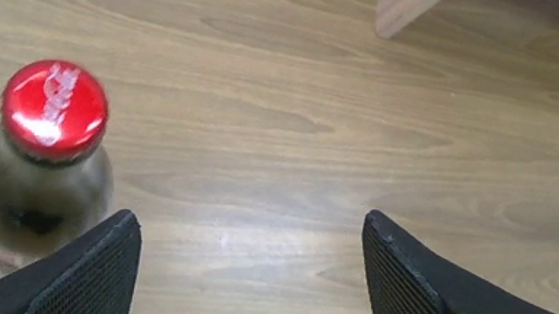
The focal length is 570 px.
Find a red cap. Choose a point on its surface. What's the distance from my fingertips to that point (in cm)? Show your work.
Where the fingertips would meet: pixel (247, 225), depth ≈ 14.9 cm
Red cap: pixel (56, 111), depth ≈ 14.7 cm
Forward = object depth − fingertip depth = 14.7 − 14.9 = -0.2 cm
Right of the fingertips ≈ -4.9 cm
Down from the fingertips ≈ -3.0 cm
Total distance = √(forward² + right² + down²) = √((-0.2)² + (-4.9)² + (-3.0)²) = 5.7 cm
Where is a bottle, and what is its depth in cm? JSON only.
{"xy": [29, 189], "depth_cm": 18.8}
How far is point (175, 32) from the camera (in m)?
0.483
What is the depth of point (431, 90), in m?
0.580
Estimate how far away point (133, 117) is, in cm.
45.0
